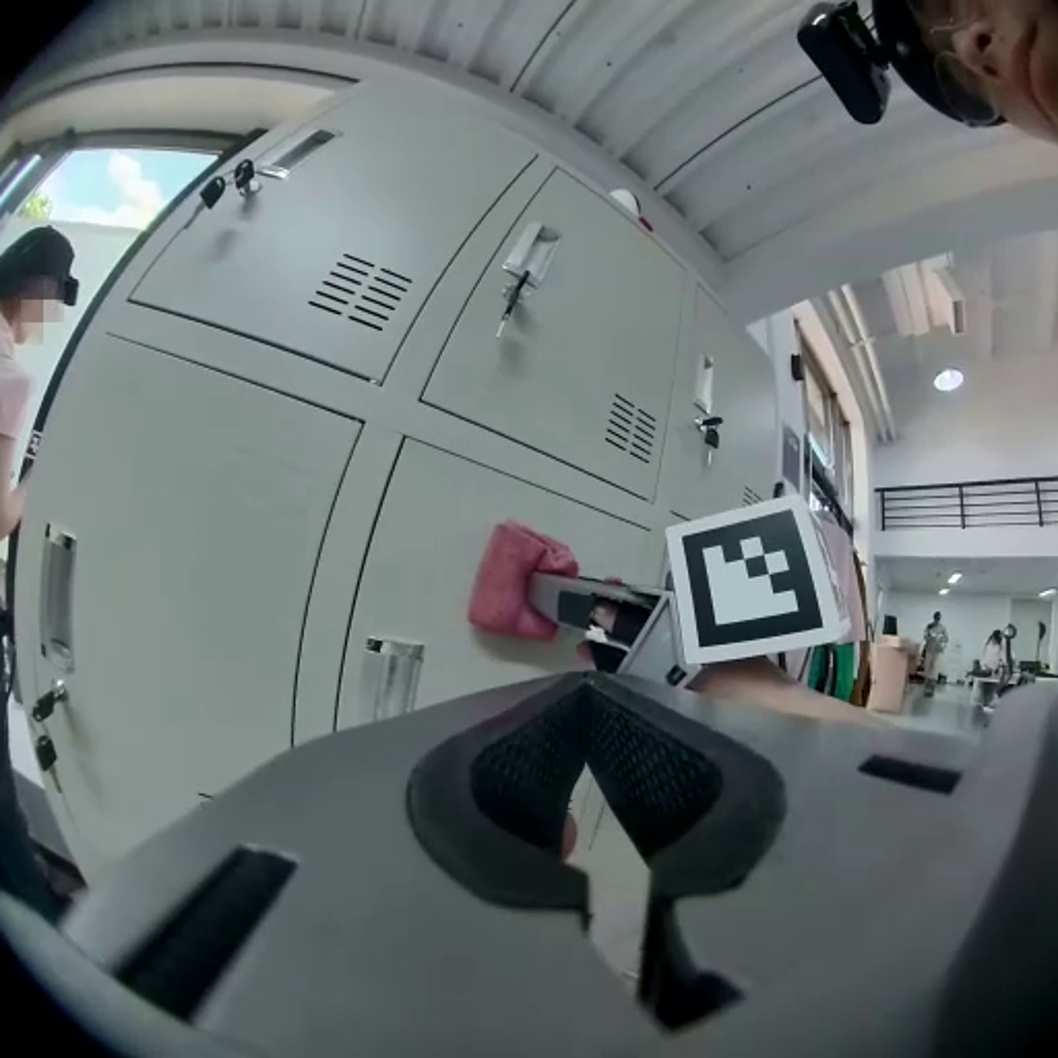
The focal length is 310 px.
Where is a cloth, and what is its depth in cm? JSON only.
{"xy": [519, 552], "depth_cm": 22.3}
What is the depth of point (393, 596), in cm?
20.3
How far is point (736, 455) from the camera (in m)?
0.47
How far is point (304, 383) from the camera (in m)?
0.17
